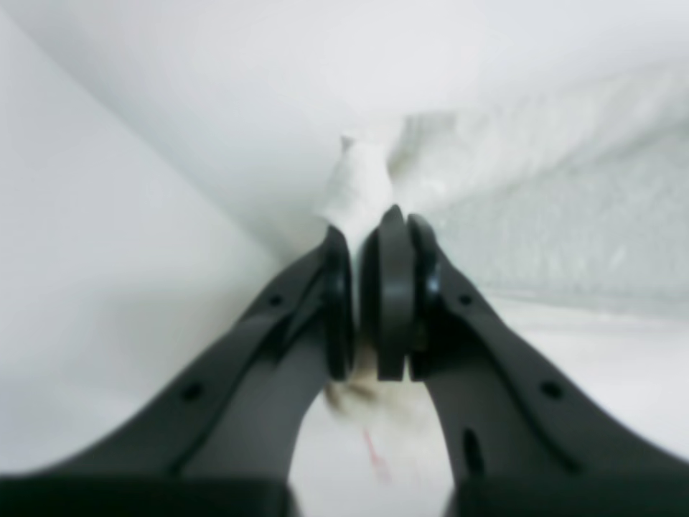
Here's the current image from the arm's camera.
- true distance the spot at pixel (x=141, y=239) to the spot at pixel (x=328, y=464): 394 mm.
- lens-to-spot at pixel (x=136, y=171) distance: 566 mm.
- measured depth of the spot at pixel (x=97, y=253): 517 mm.
